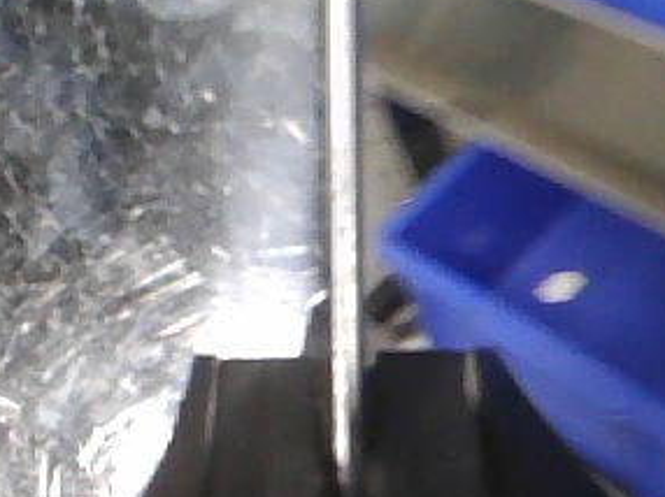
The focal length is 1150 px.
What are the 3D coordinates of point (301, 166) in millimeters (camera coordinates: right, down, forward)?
(-5, -12, 167)

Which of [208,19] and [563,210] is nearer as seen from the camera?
[208,19]

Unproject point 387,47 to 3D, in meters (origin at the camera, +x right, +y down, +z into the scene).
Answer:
(0.024, -0.089, 0.502)

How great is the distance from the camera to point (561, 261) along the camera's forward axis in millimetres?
966

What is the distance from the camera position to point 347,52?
5.20 inches

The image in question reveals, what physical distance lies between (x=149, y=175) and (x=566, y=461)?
0.307 feet

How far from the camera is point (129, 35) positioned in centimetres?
17.7

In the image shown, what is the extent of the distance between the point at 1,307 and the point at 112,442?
31 millimetres

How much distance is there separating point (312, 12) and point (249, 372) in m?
0.065

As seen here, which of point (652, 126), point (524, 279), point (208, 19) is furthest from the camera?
point (524, 279)

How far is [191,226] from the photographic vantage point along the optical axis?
6.81 inches

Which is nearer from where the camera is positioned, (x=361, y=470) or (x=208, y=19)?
(x=361, y=470)

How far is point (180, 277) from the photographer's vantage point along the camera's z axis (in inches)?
6.84

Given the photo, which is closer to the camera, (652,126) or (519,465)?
(519,465)

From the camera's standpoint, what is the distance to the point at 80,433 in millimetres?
182

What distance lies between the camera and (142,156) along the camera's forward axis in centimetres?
17.8

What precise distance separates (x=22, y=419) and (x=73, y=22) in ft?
0.210

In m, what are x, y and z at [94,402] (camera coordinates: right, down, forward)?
(-0.037, 0.024, 0.181)

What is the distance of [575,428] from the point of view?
89.5 cm

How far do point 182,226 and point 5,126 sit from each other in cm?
4.0

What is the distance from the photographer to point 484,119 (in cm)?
49.1

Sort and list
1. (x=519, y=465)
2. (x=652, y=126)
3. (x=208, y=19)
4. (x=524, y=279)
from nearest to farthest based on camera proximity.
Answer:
1. (x=519, y=465)
2. (x=208, y=19)
3. (x=652, y=126)
4. (x=524, y=279)

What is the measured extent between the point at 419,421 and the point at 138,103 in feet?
0.283
